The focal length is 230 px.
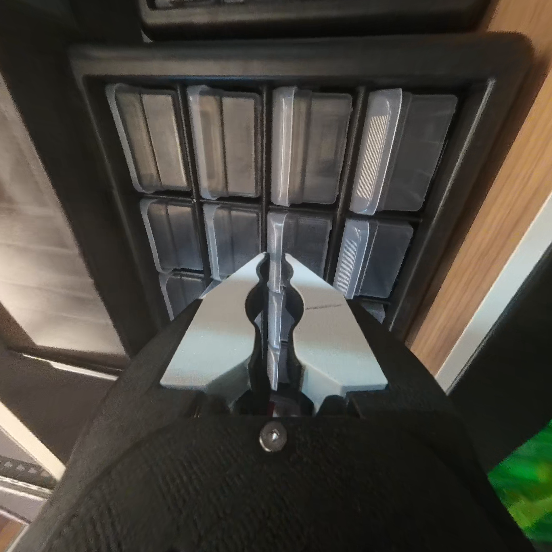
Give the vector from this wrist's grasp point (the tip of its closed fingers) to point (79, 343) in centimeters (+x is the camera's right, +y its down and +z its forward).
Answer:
(-16.7, 7.1, 4.3)

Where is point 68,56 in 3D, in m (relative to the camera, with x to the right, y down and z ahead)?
(-0.102, -0.108, 0.114)

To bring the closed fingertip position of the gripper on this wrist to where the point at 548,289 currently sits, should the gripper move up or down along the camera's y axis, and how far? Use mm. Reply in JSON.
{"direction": "down", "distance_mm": 19}

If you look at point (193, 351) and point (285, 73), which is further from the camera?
point (285, 73)

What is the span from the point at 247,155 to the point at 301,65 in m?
0.046

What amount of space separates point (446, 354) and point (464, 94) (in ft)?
0.397

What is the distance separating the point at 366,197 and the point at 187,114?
105 millimetres

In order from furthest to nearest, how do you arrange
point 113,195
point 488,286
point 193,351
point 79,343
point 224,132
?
point 79,343 > point 113,195 > point 224,132 > point 488,286 > point 193,351

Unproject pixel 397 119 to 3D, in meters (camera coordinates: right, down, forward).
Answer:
(0.052, -0.067, 0.099)

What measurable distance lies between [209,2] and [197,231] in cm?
13.7

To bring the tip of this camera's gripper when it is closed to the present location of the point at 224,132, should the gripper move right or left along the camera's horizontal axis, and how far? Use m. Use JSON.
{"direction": "left", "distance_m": 0.027}

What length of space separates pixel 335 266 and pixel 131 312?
6.32 inches

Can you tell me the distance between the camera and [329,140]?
0.387 feet

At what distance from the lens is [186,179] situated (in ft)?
0.466

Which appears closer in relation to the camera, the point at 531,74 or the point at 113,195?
the point at 531,74

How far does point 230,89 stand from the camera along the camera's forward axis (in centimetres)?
11.6

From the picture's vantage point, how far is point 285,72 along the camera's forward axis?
9.9 cm

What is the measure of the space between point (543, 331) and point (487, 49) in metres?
0.115

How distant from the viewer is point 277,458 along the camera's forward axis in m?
0.047

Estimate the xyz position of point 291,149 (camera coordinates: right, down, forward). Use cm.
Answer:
(0.8, -6.5, 11.9)

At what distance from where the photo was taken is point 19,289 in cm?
17.1

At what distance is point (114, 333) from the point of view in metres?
0.179

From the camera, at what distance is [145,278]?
6.96 inches

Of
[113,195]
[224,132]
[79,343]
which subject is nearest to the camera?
[224,132]

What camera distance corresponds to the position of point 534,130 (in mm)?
87

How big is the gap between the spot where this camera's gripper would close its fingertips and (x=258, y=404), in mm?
149

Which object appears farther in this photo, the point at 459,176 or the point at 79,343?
the point at 79,343
